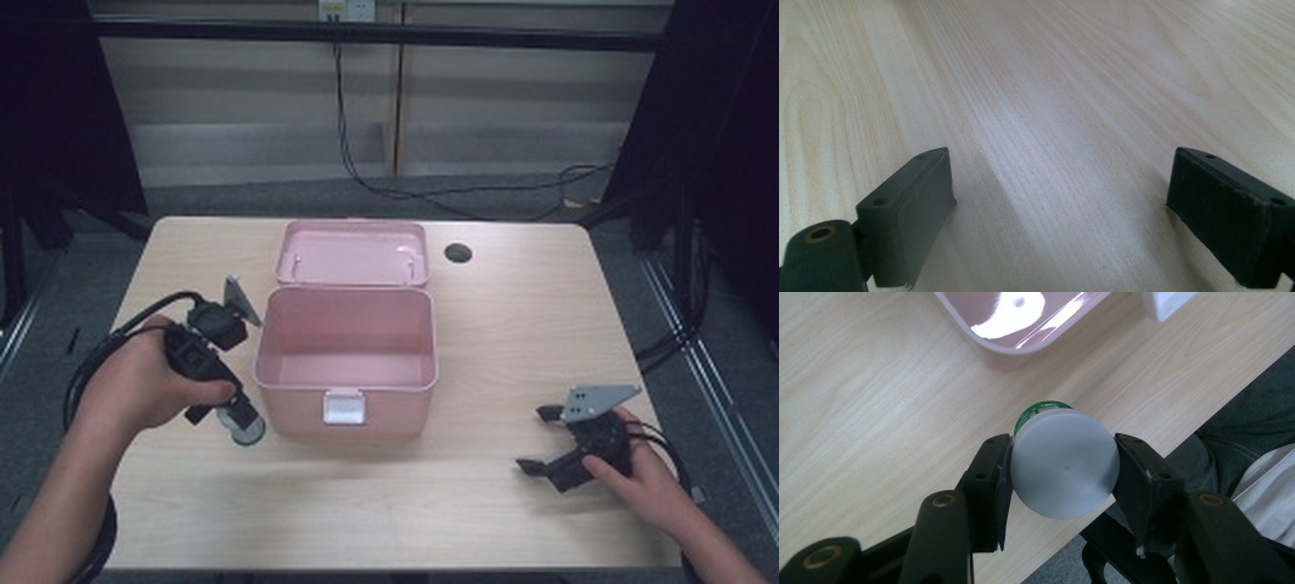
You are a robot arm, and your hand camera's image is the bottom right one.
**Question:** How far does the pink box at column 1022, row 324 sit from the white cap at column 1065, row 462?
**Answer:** 172 mm.

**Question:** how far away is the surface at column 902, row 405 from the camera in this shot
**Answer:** 221 mm.

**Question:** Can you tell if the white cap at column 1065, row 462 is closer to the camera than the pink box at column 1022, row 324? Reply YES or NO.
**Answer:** YES.

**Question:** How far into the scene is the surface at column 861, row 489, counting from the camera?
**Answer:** 227 mm.

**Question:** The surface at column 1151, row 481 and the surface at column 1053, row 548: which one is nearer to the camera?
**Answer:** The surface at column 1151, row 481.

